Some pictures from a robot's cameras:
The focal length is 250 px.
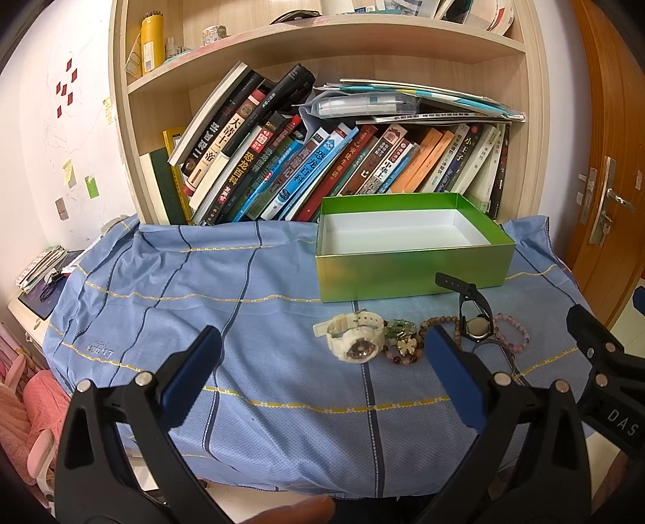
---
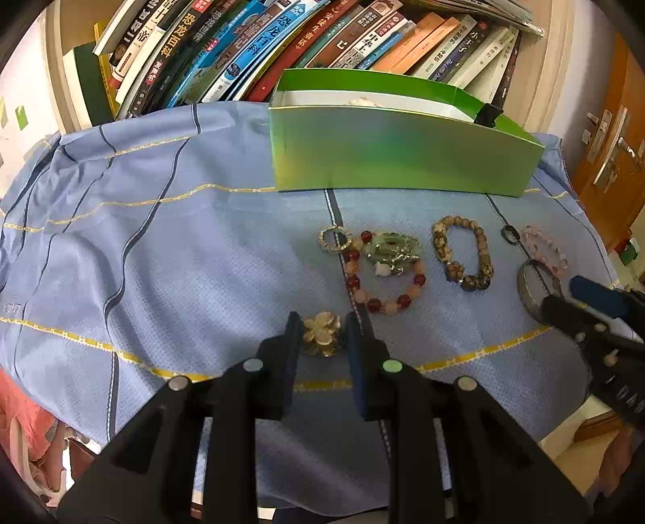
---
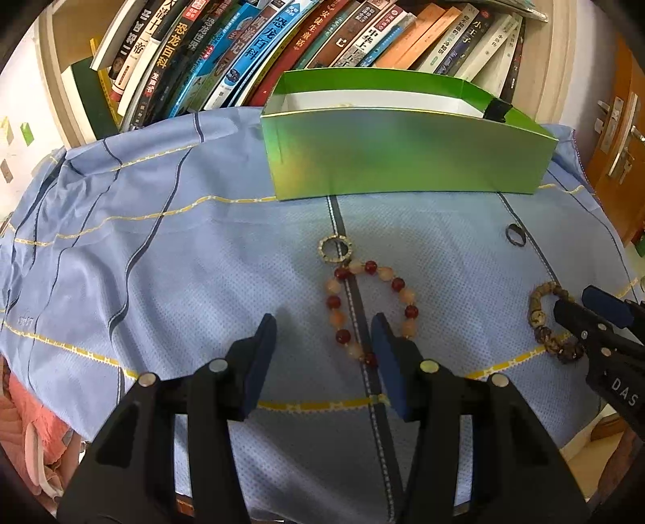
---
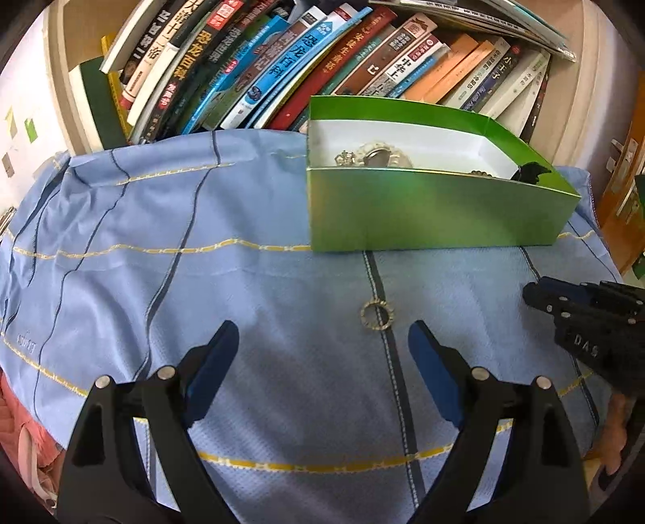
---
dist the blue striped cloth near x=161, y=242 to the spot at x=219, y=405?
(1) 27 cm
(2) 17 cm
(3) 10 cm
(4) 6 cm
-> 2
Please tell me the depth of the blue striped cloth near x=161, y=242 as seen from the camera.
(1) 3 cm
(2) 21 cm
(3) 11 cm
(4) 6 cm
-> 2
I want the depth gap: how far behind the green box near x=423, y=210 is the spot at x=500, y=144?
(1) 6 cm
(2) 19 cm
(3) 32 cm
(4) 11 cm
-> 4
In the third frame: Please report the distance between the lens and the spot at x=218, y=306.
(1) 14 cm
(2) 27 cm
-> 1
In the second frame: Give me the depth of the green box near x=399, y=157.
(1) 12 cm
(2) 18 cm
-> 2
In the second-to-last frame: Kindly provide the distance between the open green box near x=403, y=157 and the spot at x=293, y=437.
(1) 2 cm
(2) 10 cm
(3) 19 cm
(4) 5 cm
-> 3
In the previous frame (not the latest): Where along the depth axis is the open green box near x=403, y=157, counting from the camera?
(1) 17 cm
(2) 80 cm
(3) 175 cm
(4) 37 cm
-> 1
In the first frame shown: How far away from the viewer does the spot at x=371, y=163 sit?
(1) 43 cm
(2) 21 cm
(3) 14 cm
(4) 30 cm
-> 1
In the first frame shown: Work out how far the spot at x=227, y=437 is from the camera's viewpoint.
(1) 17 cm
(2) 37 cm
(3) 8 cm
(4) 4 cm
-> 1
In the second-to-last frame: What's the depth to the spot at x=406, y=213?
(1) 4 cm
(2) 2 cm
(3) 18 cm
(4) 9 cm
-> 3
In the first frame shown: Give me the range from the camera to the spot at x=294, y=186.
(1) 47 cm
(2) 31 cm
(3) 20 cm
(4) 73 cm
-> 1
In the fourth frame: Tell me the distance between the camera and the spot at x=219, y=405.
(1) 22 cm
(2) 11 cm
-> 2
